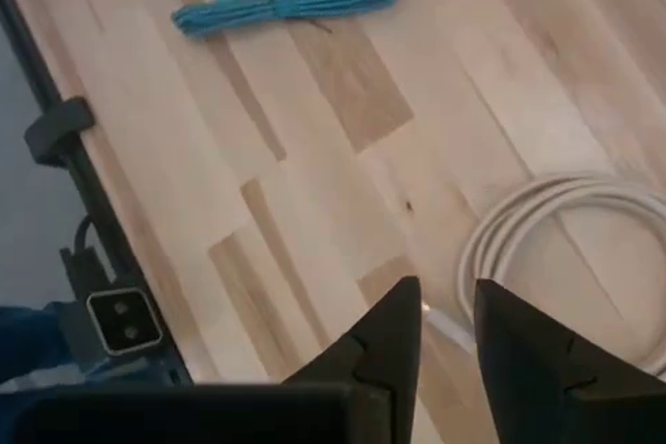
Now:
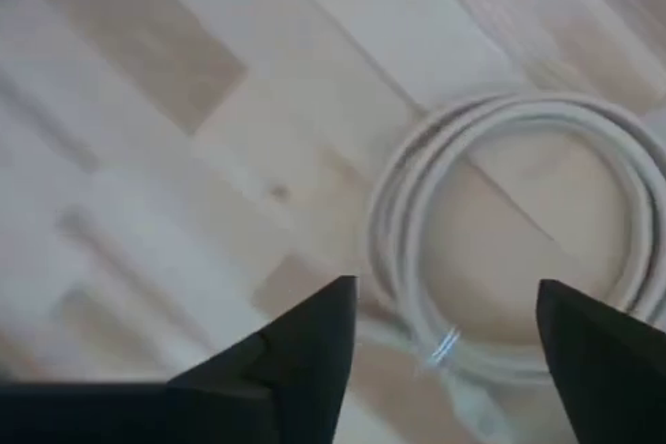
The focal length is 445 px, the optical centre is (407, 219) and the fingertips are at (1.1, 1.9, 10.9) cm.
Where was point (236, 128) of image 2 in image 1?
[391, 155]
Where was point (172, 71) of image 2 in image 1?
[360, 105]
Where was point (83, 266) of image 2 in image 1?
[244, 222]
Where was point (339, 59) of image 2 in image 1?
[480, 126]
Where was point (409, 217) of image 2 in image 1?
[502, 249]
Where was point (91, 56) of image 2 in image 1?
[309, 81]
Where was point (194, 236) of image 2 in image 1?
[332, 223]
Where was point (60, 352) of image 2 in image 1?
[200, 281]
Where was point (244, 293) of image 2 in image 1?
[354, 276]
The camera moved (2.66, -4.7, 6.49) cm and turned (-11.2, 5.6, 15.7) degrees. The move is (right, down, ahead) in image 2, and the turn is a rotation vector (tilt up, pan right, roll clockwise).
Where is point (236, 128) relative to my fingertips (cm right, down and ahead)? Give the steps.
Match in image 1: (391, 155)
Lens distortion: small
Without the rotation = (391, 155) rotated by (11.2, -5.6, -15.7) degrees = (316, 76)
Shift in x = 316 - 236 = 80 px
Pixels from centre = 316 - 407 = -91 px
Depth = (focal length * move right - pixels from centre * move ahead) / shift = (445 * 2.66 - (-91) * 6.49) / 80 = (1183.7 - (-590.59)) / 80 = 1774.29 / 80 = 22.2 cm
Right of the camera = (x - centre x) * depth / focal length = (236 - 407) * 22.2 / 445 = -8.5 cm
Down from the camera = (y - centre y) * depth / focal length = (128 - 219) * 22.2 / 445 = -4.5 cm
Offset = (right, down, depth) - fingertips = (-8.5, -4.5, 22.2) - (1.1, 1.9, 10.9) = (-9.6, -6.4, 11.3) cm
Would the fingertips close on that exact spot? no
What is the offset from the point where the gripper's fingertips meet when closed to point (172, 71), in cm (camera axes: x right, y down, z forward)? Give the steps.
Match in image 1: (360, 105)
Lens distortion: small
Without the rotation = (360, 105) rotated by (11.2, -5.6, -15.7) degrees = (266, 29)
Shift in x = 266 - 172 = 94 px
Pixels from centre = 266 - 407 = -141 px
Depth = (focal length * move right - pixels from centre * move ahead) / shift = (445 * 2.66 - (-141) * 6.49) / 94 = (1183.7 - (-915.09)) / 94 = 2098.79 / 94 = 22.3 cm
Right of the camera = (x - centre x) * depth / focal length = (172 - 407) * 22.3 / 445 = -11.8 cm
Down from the camera = (y - centre y) * depth / focal length = (71 - 219) * 22.3 / 445 = -7.4 cm
Offset = (right, down, depth) - fingertips = (-11.8, -7.4, 22.3) - (1.1, 1.9, 10.9) = (-12.9, -9.3, 11.4) cm
Would the fingertips close on that exact spot? no
